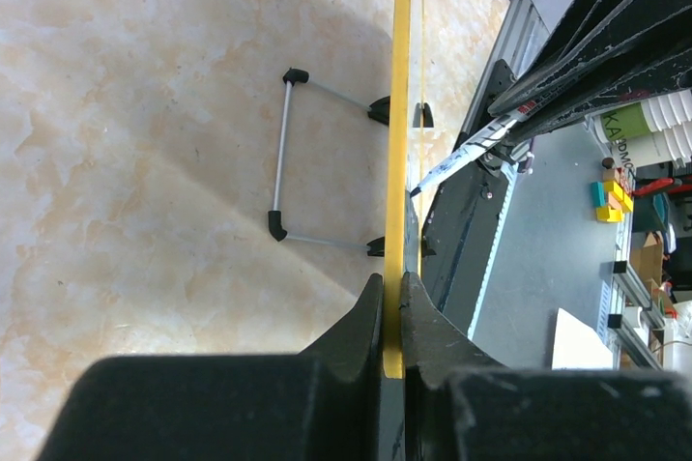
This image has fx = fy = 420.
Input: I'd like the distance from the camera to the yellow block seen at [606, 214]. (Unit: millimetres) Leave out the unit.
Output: 835
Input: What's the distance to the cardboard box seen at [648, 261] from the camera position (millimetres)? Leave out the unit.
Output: 1002
